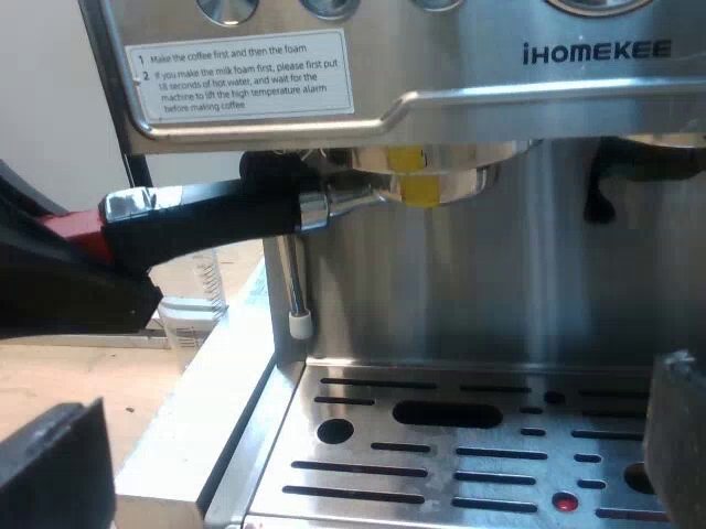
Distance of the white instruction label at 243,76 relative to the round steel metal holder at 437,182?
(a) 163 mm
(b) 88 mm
b
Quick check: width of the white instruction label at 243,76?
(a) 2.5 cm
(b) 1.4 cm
a
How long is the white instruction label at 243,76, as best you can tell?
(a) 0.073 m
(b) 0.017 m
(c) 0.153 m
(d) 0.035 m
a
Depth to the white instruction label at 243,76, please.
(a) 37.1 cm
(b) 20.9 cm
b
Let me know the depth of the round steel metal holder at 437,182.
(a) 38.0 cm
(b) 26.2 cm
b
